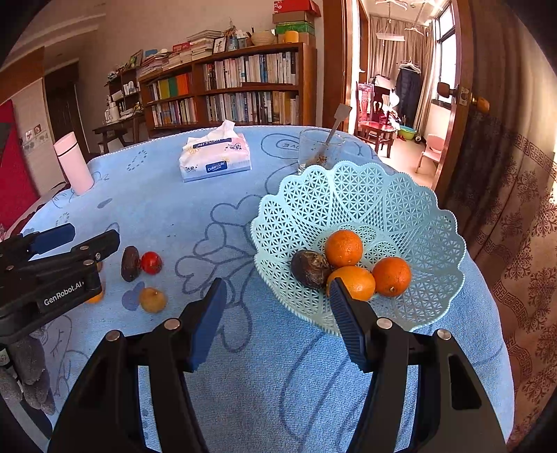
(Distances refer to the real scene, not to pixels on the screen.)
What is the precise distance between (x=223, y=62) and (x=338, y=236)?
149.6 centimetres

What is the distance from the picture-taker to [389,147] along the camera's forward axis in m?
2.391

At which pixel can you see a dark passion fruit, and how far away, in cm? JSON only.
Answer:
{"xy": [310, 269], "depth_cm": 18.7}

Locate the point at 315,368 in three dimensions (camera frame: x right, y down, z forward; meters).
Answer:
(0.032, 0.113, 0.144)

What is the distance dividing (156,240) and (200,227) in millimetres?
65

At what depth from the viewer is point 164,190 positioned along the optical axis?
336 mm

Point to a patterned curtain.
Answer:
[522,216]

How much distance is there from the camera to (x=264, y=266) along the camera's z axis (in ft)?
0.580

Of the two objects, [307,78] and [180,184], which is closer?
[180,184]

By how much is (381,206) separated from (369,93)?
9.248 feet

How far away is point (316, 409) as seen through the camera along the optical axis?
11.7 centimetres

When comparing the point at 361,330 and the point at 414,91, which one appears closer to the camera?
the point at 361,330

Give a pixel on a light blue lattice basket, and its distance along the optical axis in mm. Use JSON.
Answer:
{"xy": [399, 209], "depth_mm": 233}

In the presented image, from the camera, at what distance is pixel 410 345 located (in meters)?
0.063

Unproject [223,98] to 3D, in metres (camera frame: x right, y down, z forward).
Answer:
(-0.367, -0.912, 1.272)

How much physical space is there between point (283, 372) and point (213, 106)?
1.639m

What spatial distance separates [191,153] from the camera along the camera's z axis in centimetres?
34.0

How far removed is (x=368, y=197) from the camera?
25.6cm

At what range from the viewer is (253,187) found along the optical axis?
0.326 meters

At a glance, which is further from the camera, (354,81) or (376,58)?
(376,58)
